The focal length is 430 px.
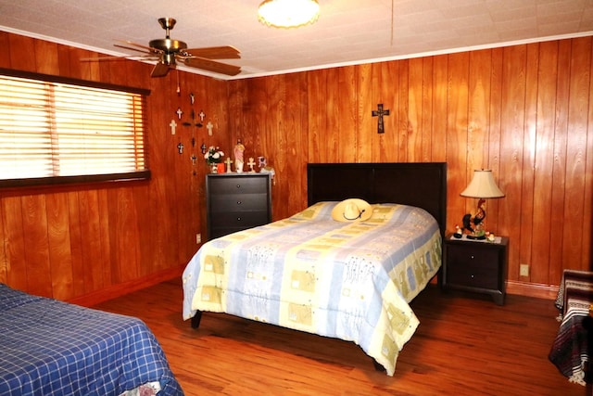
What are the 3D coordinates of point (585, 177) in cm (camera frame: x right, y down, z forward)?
(251, -18, 376)

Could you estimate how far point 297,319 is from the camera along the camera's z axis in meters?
2.89

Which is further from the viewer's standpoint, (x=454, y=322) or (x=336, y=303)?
(x=454, y=322)

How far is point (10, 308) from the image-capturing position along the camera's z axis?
2035 millimetres

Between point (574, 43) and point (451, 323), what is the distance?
2.62 m

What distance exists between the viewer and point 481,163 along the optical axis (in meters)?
4.18

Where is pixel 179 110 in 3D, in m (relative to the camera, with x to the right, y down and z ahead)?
(-1.31, -0.97, 4.82)

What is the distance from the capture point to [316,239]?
11.0 feet

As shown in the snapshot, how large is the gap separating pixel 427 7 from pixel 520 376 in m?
2.45

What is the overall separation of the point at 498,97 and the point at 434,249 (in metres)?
1.54

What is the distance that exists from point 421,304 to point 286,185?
2187 millimetres

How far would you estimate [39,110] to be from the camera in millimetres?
3535

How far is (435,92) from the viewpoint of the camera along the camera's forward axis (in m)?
4.34

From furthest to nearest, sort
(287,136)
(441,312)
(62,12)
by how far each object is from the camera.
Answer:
(287,136) → (441,312) → (62,12)

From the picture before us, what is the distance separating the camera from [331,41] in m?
3.83

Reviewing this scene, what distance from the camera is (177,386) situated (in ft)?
6.31

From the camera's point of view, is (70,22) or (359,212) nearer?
(70,22)

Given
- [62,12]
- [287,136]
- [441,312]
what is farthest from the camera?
[287,136]

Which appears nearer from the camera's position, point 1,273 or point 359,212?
point 1,273

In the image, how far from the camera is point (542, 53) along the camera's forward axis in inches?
152

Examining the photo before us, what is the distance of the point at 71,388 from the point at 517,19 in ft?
12.0

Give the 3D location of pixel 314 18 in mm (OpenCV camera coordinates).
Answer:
(107, -1063, 2559)

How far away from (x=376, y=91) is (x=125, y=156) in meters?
2.67
